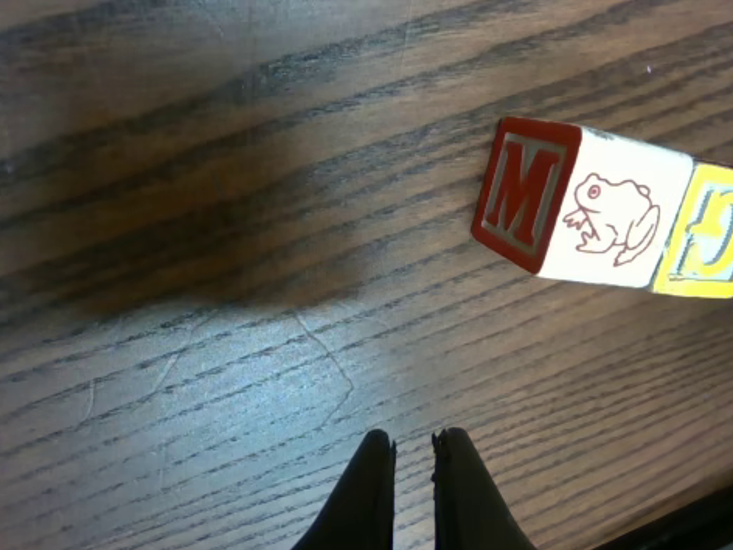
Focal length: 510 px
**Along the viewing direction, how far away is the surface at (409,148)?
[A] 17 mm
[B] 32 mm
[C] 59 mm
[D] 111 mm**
D

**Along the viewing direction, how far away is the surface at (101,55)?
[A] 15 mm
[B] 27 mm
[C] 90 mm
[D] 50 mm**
C

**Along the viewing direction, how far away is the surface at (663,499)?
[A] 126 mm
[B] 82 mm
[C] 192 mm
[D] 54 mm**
C

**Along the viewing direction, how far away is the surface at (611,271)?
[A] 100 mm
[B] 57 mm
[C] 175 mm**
A

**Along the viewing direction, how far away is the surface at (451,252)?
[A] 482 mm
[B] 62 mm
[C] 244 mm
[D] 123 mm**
D

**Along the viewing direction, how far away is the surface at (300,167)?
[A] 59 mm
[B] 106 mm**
B

